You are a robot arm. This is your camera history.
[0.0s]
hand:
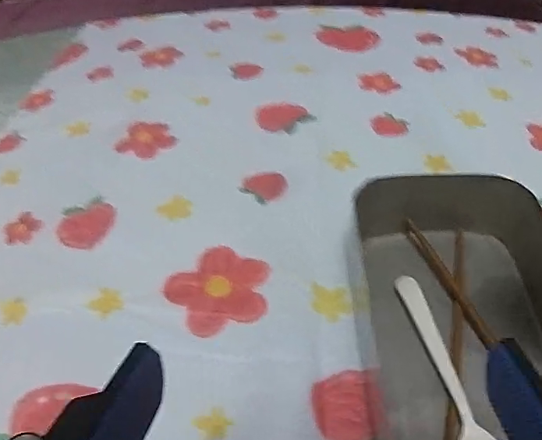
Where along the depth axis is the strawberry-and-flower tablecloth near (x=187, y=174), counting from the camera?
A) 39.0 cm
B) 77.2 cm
A) 39.0 cm
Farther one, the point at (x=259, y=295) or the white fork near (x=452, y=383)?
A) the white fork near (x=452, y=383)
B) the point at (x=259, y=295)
B) the point at (x=259, y=295)
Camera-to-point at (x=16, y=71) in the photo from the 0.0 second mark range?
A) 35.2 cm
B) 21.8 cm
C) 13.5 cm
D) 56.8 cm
D) 56.8 cm
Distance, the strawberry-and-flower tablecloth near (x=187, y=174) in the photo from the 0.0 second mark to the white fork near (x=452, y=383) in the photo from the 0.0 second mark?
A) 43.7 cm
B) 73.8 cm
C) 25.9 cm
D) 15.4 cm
C) 25.9 cm
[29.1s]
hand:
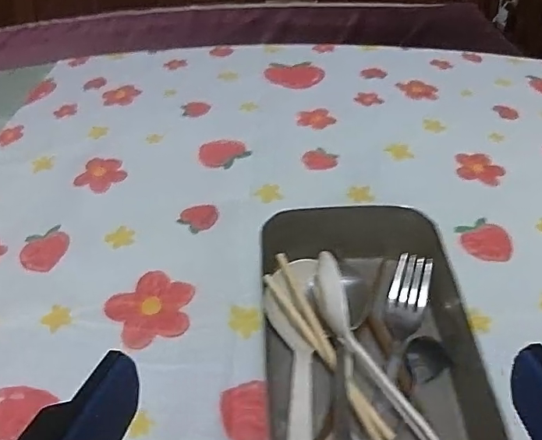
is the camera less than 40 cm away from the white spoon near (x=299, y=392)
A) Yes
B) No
A) Yes
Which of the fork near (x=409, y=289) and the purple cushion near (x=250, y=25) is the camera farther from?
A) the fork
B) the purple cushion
B) the purple cushion
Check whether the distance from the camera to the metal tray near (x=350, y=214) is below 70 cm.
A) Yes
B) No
A) Yes
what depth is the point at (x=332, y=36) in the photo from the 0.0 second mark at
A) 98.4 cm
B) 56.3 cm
B) 56.3 cm
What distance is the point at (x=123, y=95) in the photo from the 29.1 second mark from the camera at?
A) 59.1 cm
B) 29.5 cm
A) 59.1 cm
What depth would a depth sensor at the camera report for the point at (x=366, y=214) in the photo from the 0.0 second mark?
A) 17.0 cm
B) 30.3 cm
B) 30.3 cm
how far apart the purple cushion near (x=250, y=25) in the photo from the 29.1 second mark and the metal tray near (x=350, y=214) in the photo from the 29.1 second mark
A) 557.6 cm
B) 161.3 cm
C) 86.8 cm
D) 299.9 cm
C) 86.8 cm
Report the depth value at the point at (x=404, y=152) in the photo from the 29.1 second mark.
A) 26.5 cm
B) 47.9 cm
B) 47.9 cm
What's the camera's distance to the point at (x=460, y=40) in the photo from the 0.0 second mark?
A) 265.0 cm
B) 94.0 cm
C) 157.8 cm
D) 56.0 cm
D) 56.0 cm
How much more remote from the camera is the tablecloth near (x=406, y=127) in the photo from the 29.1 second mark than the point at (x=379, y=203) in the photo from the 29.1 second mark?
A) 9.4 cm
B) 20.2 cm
A) 9.4 cm
